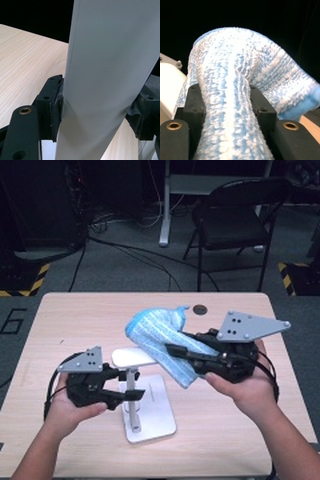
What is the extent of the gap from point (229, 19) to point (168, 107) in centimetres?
142.9

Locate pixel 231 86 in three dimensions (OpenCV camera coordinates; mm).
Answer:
(-4, 3, 83)

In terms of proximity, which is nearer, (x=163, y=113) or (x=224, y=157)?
(x=224, y=157)

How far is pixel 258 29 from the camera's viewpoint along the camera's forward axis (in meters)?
1.684

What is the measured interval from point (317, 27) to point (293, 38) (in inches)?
7.76

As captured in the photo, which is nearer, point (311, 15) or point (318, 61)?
point (311, 15)

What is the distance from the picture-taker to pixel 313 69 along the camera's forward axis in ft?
5.849

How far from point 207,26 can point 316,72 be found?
3.524 feet

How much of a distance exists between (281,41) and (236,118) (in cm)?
175.7

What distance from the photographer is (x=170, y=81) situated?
15.1cm

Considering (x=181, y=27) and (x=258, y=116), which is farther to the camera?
(x=181, y=27)

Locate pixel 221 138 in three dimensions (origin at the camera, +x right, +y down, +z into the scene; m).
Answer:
(-0.007, 0.021, 0.064)

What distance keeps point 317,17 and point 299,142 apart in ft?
5.554

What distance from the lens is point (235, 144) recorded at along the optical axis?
6.2cm

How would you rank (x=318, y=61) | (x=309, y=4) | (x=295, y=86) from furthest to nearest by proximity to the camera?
(x=318, y=61) → (x=309, y=4) → (x=295, y=86)

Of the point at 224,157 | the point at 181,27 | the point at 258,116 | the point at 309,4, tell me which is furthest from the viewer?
the point at 309,4

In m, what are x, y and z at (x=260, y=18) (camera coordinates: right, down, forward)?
(0.169, -0.536, 1.631)

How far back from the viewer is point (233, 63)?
0.316ft

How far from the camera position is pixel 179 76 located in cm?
15.8

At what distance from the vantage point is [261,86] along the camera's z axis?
5.18 inches

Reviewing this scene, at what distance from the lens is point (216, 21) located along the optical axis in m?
1.402

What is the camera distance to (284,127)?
7.5cm

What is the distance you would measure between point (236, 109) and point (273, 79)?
0.224 ft
